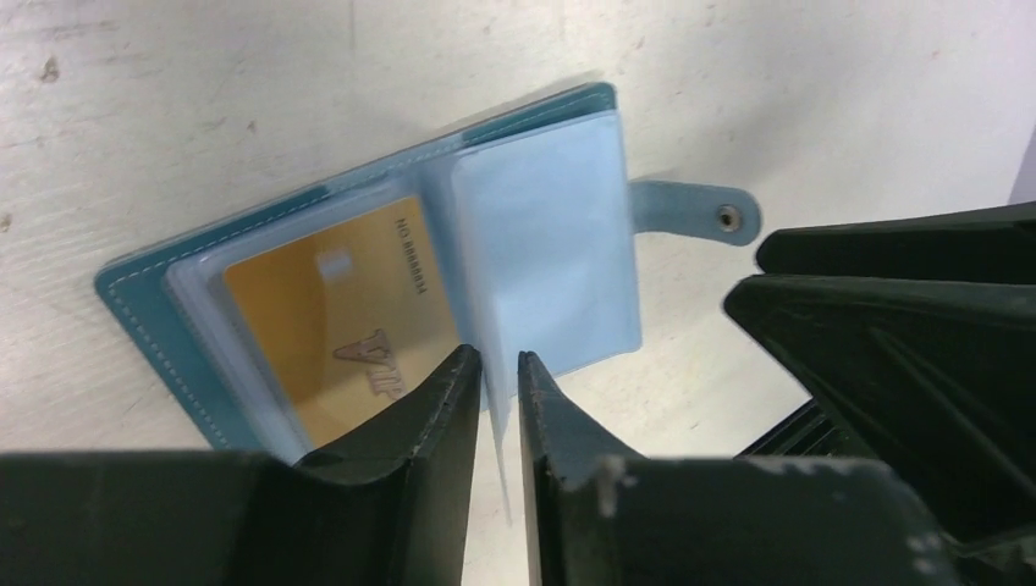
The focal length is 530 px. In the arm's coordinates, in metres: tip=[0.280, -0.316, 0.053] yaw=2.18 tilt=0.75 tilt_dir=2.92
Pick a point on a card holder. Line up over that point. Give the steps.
Card holder: pixel (497, 213)
Spot straight below the gripper: (445, 319)
Offset right in the image ≈ 0.018 m
Offset up in the image ≈ 0.033 m
Image right, in the arm's axes = (cos(yaw), sin(yaw)) = (cos(2.18), sin(2.18)) = (-0.572, 0.820)
Image up, in the arm's axes = (-sin(yaw), cos(yaw)) = (-0.820, -0.572)
Move = offset right × image right + offset up × image up = 0.018 × (-0.572, 0.820) + 0.033 × (-0.820, -0.572) = (-0.037, -0.004) m
Goal = tip + move = (0.280, -0.316) + (-0.037, -0.004) = (0.243, -0.320) m
Distance to move = √((-0.037)² + (-0.004)²) = 0.037 m
Lined up before moving (within 0.02 m)? 0.037 ≥ 0.02, so no
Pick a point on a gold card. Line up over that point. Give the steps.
Gold card: pixel (340, 293)
Spot straight below the gripper: (445, 319)
Offset right in the image ≈ -0.032 m
Offset up in the image ≈ 0.016 m
Image right, in the arm's axes = (cos(yaw), sin(yaw)) = (cos(2.18), sin(2.18)) = (-0.572, 0.820)
Image up, in the arm's axes = (-sin(yaw), cos(yaw)) = (-0.820, -0.572)
Move = offset right × image right + offset up × image up = -0.032 × (-0.572, 0.820) + 0.016 × (-0.820, -0.572) = (0.005, -0.035) m
Goal = tip + move = (0.280, -0.316) + (0.005, -0.035) = (0.285, -0.351) m
Distance to move = √(0.005² + (-0.035)²) = 0.035 m
Lined up before moving (within 0.02 m)? 0.035 ≥ 0.02, so no
